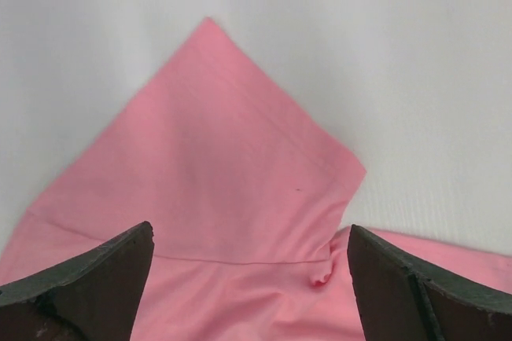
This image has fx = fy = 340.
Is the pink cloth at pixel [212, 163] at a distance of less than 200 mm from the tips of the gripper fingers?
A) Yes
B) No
A
